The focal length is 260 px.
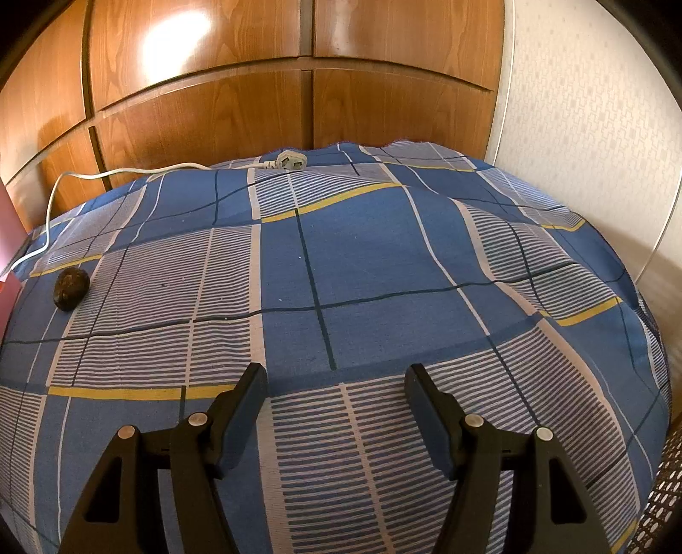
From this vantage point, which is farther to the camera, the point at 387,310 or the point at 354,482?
the point at 387,310

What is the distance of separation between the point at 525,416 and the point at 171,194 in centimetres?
38.2

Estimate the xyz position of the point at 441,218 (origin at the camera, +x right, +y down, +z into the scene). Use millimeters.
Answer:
(85, -63, 191)

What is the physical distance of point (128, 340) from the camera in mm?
126

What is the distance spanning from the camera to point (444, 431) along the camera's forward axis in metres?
0.068

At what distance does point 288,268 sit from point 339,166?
0.694ft

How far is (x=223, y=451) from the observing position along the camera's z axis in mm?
62

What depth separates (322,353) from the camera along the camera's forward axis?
12.9 centimetres

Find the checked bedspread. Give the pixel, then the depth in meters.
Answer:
[383, 264], 0.179 meters

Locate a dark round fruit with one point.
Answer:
[71, 288]

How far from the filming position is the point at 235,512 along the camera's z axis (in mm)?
71

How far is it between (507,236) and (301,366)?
7.19 inches

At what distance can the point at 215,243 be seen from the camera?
0.640 feet

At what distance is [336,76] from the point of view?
0.303 metres

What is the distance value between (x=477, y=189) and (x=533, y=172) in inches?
8.30

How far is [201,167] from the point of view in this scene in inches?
12.08

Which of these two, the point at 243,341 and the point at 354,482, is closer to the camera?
the point at 354,482

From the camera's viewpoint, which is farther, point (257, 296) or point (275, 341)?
point (257, 296)

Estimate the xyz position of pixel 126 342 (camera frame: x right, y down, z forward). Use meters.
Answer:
(-0.131, 0.028, 0.125)
